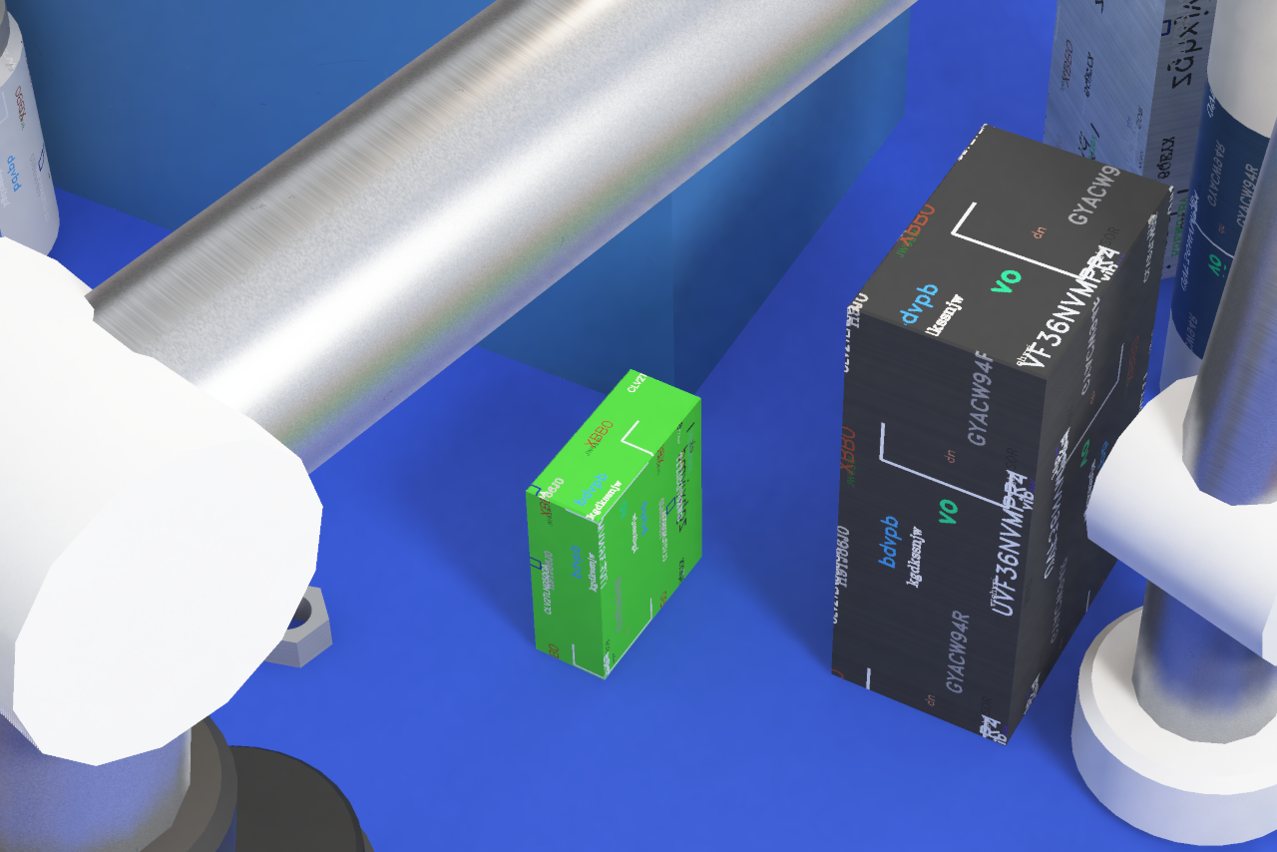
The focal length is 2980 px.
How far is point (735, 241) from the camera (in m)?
1.100
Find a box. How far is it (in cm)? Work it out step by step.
Location: (616, 523)
Endpoints: (535, 623), (700, 413)
Size in pixels = sqrt((700 - 535)**2 + (623 - 413)**2) = 267 px
True size ~ 9.2 cm
Depth = focal length * true size / size in pixels = 2980 * 9.2 / 267 = 102.7 cm
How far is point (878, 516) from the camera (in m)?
0.952
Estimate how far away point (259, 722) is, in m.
1.009
